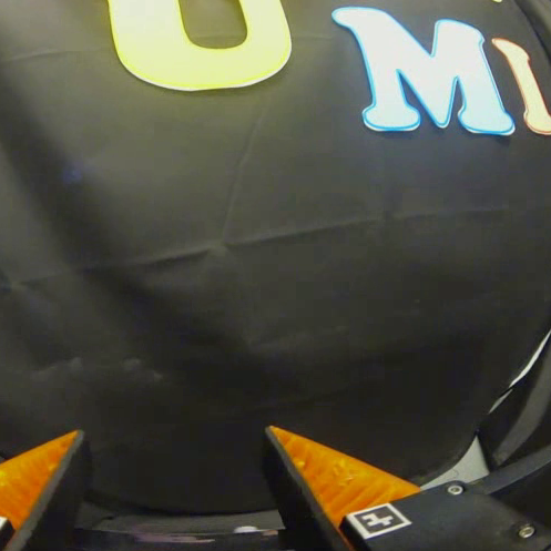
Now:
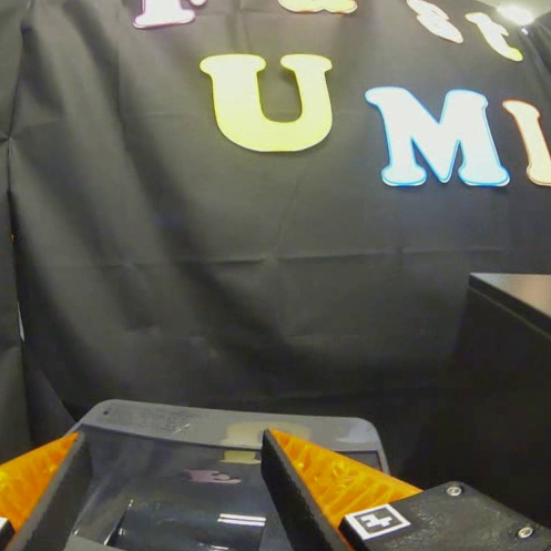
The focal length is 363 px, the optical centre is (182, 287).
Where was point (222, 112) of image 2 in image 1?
[125, 40]
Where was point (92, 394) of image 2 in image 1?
[23, 443]
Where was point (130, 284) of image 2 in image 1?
[25, 310]
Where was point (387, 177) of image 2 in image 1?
[370, 120]
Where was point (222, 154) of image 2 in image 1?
[130, 102]
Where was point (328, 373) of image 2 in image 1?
[306, 376]
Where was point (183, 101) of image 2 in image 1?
[65, 34]
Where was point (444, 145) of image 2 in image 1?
[438, 82]
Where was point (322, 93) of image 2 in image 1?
[274, 10]
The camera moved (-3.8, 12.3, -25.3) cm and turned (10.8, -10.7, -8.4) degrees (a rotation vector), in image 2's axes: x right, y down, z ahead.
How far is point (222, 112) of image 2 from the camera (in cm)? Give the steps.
Same point in image 1: (125, 40)
Lens distortion: too large to triangulate
Estimated depth ≈ 75.1 cm
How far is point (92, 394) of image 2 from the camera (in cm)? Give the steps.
Same point in image 1: (23, 443)
Lens distortion: too large to triangulate
Estimated depth ≈ 83.6 cm
